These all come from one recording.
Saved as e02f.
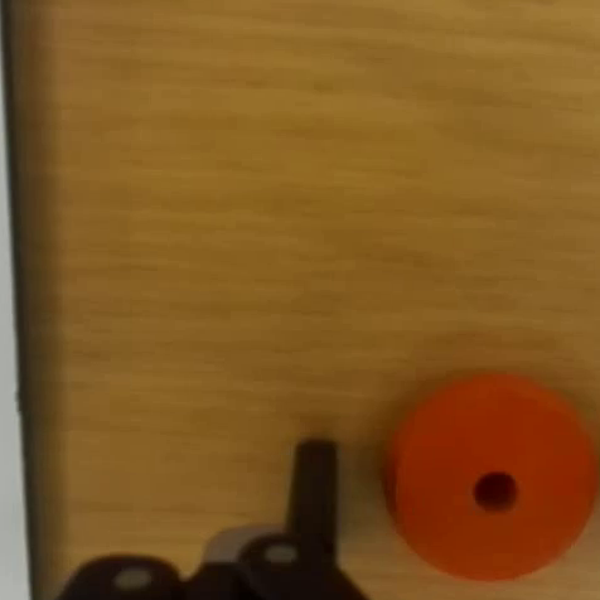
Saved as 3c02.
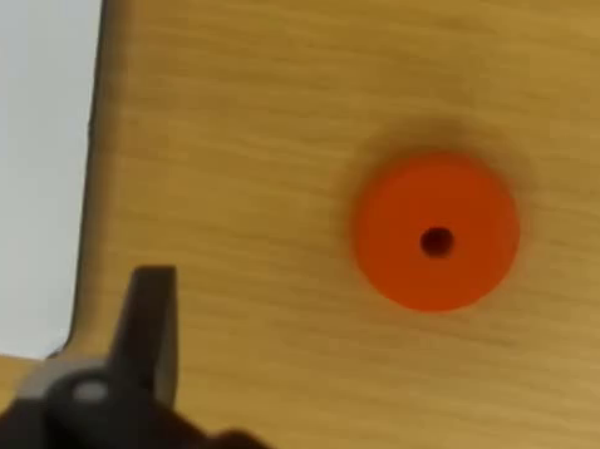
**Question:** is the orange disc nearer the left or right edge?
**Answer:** Right

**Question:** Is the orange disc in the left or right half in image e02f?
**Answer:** Right

